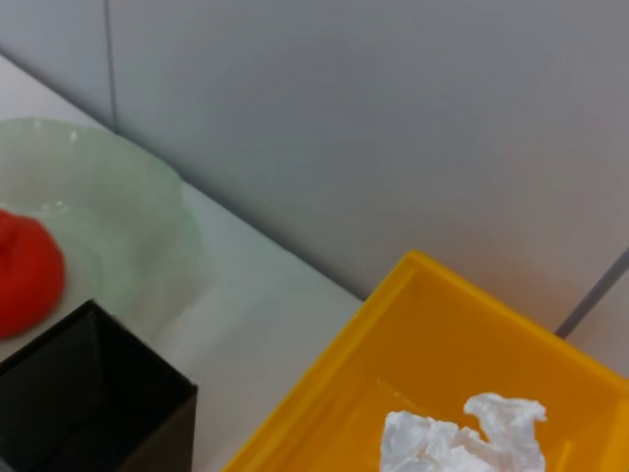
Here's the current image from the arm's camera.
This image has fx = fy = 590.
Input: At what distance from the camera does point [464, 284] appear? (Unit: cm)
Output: 33
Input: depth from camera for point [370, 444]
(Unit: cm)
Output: 37
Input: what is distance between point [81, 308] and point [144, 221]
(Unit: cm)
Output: 16
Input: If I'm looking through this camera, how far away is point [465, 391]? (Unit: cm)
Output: 37
